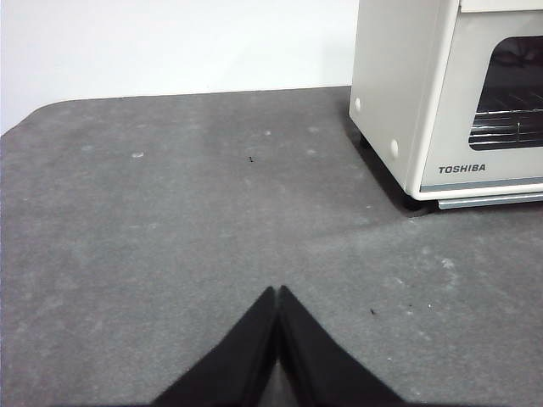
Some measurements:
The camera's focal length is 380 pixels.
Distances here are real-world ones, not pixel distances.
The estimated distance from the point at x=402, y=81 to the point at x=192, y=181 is 9 inches.
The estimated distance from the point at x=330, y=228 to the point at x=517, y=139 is 7 inches.
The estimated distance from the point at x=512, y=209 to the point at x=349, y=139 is 9 inches.
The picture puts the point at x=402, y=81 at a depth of 13 inches.
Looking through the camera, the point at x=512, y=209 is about 15 inches away.
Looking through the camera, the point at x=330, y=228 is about 14 inches away.
